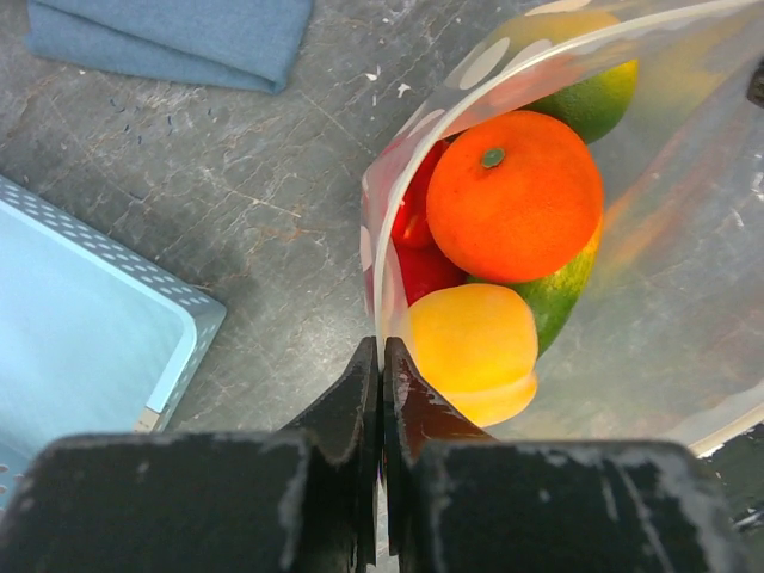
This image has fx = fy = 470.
Prompt: So in this frame, is the light-blue basket located at (108, 337) off to the right or the left of the gripper?
Response: left

Prompt: Lateral avoidance of the orange fruit located at (516, 196): which direction should the gripper move?
Response: left

Prompt: Ignoring horizontal offset, is the orange fruit located at (516, 196) down or up from the light-blue basket located at (108, 337) in the frame?
Response: up

Prompt: Thinking about the orange fruit located at (516, 196), would the light-blue basket located at (108, 337) need to go farther away from the camera or closer to the camera to end up in the same spot?
Response: closer

